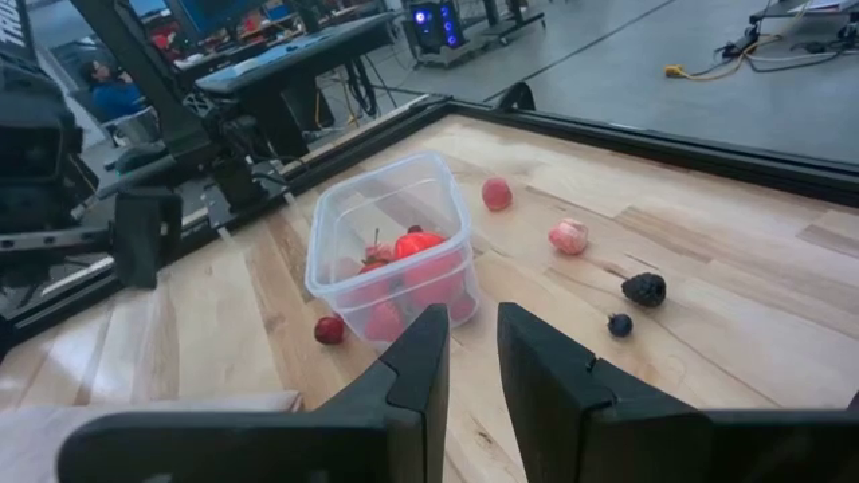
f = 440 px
For the jaws to reach the strawberry @ x=385, y=328, they need to travel 4 centimeters left, 12 centimeters down and 18 centimeters forward.
Measured at the fingertips, my distance to the dark berry @ x=646, y=289 is 22 centimeters.
